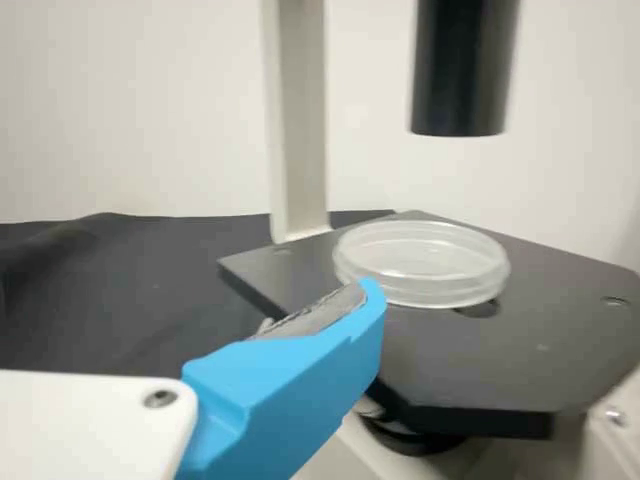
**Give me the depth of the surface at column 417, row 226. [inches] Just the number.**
10.4

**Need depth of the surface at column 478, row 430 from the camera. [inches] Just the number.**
5.5

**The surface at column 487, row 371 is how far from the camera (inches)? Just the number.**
6.1

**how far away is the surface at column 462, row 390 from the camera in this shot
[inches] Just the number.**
5.7

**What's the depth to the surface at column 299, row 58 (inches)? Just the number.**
11.1

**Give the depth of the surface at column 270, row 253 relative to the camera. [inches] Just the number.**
10.0

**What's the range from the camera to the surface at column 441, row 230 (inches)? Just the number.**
10.2

